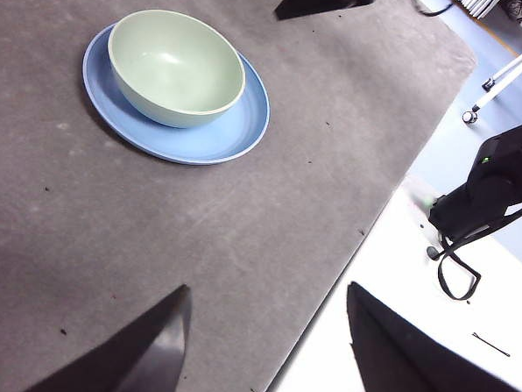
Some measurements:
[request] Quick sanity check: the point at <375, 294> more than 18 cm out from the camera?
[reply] Yes.
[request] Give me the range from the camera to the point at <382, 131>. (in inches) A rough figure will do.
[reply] Around 23 in.
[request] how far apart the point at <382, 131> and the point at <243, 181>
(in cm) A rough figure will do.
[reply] I get 26 cm.
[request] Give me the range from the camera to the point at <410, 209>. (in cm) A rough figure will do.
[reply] It's 53 cm away.
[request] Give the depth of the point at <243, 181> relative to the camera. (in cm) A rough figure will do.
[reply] About 44 cm.
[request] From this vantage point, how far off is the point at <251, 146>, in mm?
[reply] 434 mm or so.
